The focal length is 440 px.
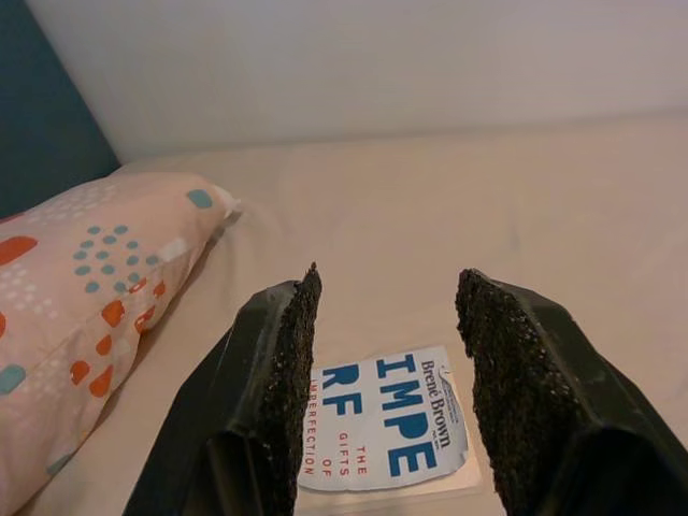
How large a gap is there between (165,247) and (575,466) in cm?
59.9

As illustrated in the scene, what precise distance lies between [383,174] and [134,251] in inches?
17.20

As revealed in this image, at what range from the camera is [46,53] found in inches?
35.56

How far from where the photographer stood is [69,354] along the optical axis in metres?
0.468

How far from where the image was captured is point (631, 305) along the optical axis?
0.481 m

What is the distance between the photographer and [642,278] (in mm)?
505

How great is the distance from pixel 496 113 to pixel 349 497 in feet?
2.394

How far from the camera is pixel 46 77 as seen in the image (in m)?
0.902

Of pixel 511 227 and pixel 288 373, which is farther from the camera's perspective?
pixel 511 227

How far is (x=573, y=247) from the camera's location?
0.566 metres

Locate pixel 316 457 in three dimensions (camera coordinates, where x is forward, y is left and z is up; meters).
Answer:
(0.410, 0.024, -0.190)

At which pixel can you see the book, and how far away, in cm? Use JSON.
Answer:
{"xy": [389, 431], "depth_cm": 41.5}

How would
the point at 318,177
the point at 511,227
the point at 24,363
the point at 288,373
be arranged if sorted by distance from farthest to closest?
1. the point at 318,177
2. the point at 511,227
3. the point at 24,363
4. the point at 288,373

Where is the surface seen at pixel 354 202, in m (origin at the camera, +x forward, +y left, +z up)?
(0.754, -0.020, 0.088)

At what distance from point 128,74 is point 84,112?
0.486 feet

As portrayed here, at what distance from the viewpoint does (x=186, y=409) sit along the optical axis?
6.4 cm

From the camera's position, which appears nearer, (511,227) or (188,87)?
(511,227)

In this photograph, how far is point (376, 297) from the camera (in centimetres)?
56.0
